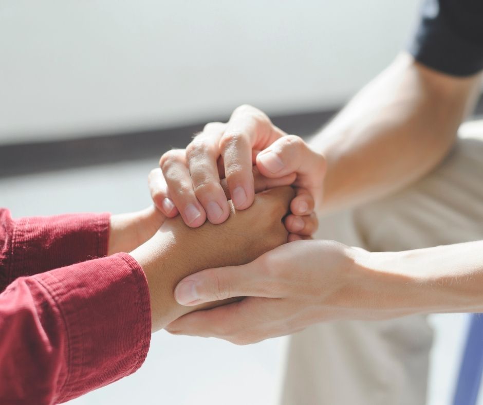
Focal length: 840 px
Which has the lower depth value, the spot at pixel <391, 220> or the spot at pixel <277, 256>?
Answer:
the spot at pixel <277, 256>
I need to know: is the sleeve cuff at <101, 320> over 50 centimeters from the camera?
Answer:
yes
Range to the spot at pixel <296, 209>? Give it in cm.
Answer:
75.3 centimeters
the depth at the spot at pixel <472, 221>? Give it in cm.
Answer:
82.3 centimeters
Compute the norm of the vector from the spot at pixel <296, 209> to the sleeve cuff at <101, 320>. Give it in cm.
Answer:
22.1 centimeters
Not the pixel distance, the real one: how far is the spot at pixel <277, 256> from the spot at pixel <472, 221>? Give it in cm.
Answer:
24.3 centimeters
